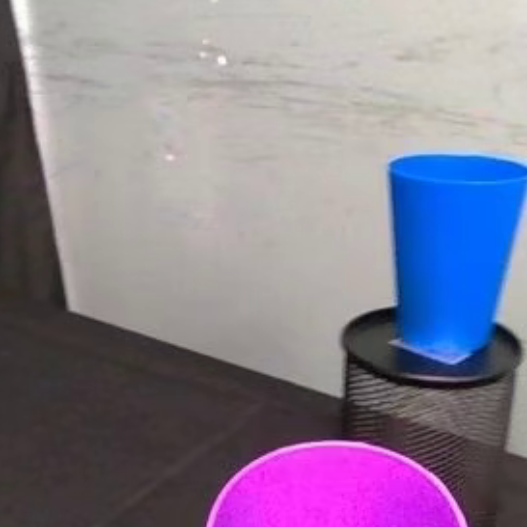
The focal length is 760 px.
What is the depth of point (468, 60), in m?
0.65
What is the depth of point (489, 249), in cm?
33.0
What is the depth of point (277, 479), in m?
0.16
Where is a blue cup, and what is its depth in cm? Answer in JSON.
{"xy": [458, 203], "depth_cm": 31.8}
